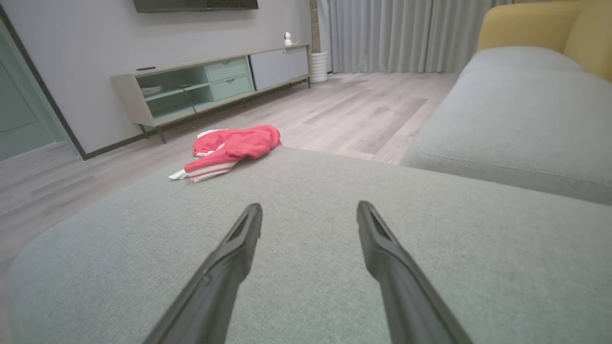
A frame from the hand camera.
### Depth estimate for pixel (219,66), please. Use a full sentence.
The picture puts pixel (219,66) at a depth of 6.4 feet.

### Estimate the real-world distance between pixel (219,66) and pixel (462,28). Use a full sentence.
The direct distance between pixel (219,66) and pixel (462,28) works out to 9.4 feet.

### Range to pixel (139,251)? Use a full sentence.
The range from the camera to pixel (139,251) is 0.9 feet.

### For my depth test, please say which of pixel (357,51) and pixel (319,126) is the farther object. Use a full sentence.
Between pixel (357,51) and pixel (319,126), the greater distance from the camera belongs to pixel (357,51).

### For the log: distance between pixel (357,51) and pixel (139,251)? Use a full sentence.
The distance from pixel (357,51) to pixel (139,251) is 13.3 feet.

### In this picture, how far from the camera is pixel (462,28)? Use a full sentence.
Measured from the camera, pixel (462,28) is 8.9 feet away.

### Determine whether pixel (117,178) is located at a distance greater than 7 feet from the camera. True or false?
False.

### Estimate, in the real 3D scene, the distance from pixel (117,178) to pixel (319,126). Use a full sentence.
The straight-line distance between pixel (117,178) and pixel (319,126) is 4.4 feet.

